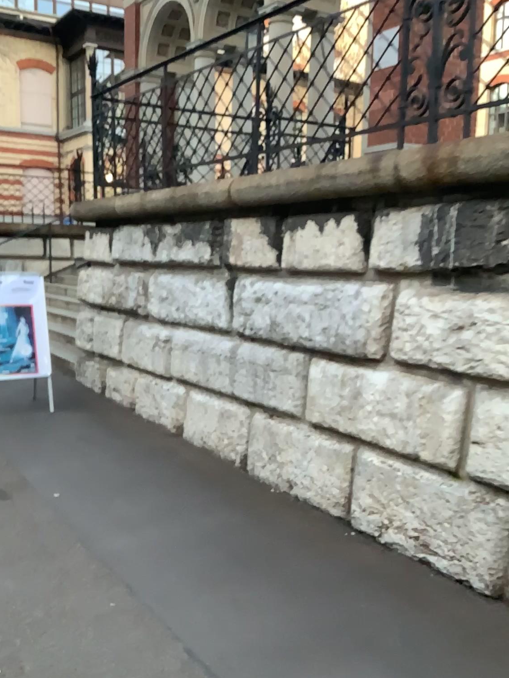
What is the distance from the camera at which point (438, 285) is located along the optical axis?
3423mm

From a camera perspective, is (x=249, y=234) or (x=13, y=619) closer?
(x=13, y=619)

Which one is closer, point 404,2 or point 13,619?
point 13,619

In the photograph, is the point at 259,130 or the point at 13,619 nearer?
the point at 13,619

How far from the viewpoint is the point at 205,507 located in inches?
159

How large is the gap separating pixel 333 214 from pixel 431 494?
165 cm

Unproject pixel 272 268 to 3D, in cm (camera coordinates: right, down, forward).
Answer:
(12, -44, 453)

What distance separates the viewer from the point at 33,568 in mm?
3205

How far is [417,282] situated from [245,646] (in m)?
1.86

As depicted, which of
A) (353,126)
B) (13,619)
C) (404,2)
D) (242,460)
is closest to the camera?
(13,619)

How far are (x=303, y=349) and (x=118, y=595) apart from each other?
1840 millimetres

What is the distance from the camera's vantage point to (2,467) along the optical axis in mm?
4387

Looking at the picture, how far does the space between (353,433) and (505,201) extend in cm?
142

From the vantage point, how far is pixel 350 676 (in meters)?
2.49

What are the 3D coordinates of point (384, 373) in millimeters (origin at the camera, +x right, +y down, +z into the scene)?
(662, 175, 3690)

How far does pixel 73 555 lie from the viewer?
3.37m

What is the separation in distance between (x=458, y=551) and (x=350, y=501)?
30.7 inches

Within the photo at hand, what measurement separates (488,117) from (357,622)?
2203mm

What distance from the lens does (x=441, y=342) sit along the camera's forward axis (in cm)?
338

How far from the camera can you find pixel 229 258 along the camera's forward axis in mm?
4906

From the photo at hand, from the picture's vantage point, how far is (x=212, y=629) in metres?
2.77

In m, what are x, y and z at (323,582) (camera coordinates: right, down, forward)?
(0.31, 1.09, 3.20)

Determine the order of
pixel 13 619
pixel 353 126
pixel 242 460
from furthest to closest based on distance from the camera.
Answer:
1. pixel 242 460
2. pixel 353 126
3. pixel 13 619
